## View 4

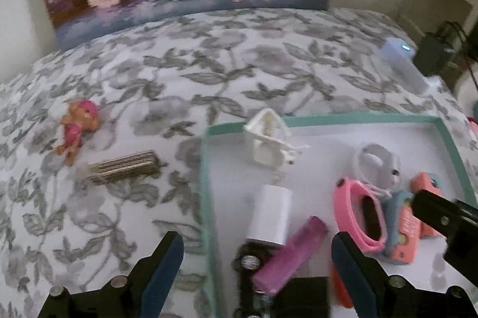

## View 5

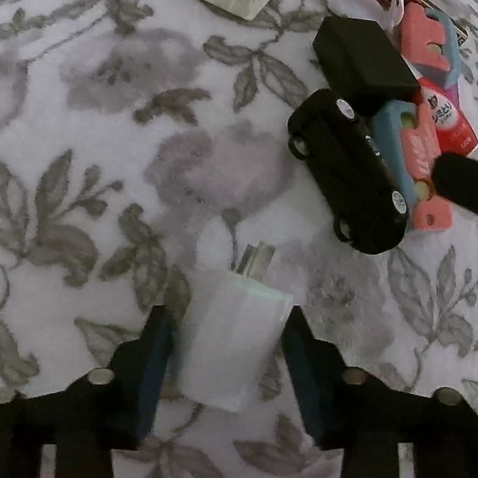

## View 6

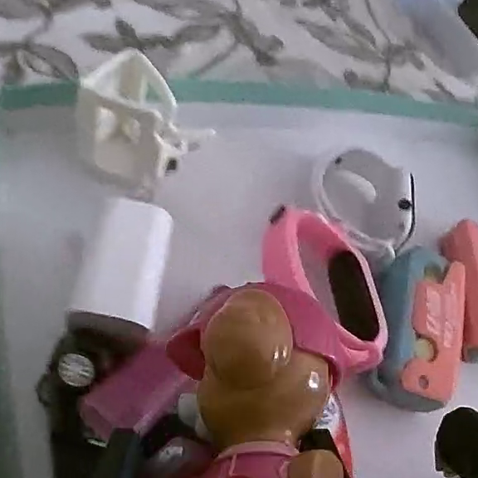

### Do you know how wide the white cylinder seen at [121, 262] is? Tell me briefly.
Somewhere near 2.6 cm.

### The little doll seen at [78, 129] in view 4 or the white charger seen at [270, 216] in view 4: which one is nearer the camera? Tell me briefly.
It looks like the white charger is nearer.

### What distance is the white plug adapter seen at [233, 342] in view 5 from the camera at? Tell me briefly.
I'd say 10.0 cm.

